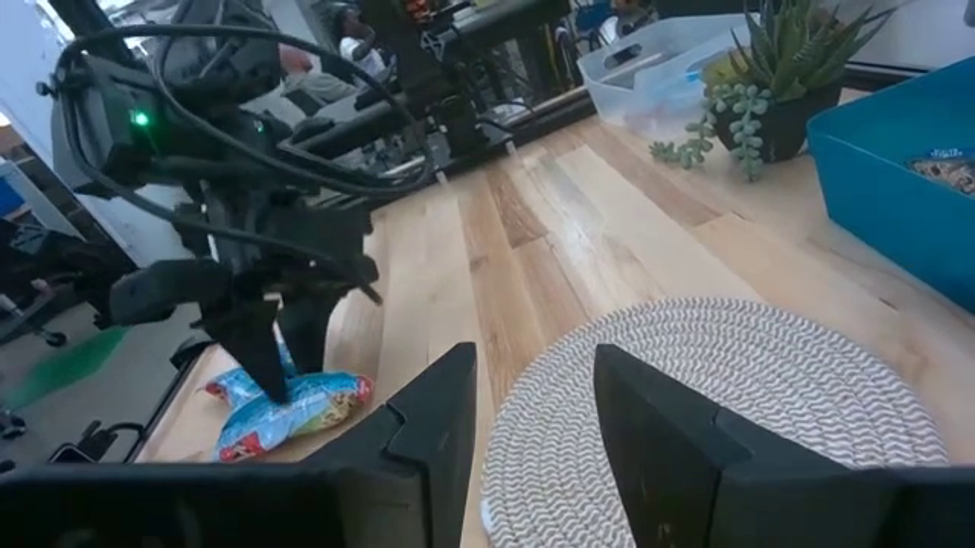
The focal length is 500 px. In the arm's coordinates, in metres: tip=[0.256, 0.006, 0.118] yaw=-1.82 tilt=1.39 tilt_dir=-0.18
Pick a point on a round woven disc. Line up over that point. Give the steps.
Round woven disc: at (759, 358)
Where the gripper would land: below the picture
Error right in the picture ≈ 0.087 m
Error up in the picture ≈ 0.109 m
Picture right, in the arm's axes = (cos(yaw), sin(yaw)) = (cos(-1.82), sin(-1.82)) = (-0.247, -0.969)
Picture up, in the arm's axes = (-sin(yaw), cos(yaw)) = (0.969, -0.247)
Move = error right · picture right + error up · picture up = 0.087 · (-0.247, -0.969) + 0.109 · (0.969, -0.247) = (0.084, -0.111) m
New position = tip + move = (0.256, 0.006) + (0.084, -0.111) = (0.340, -0.105) m
Distance to move = √(0.084² + (-0.111)²) = 0.139 m
Lined up before the move (within 0.02 m)? 0.139 ≥ 0.02, so no
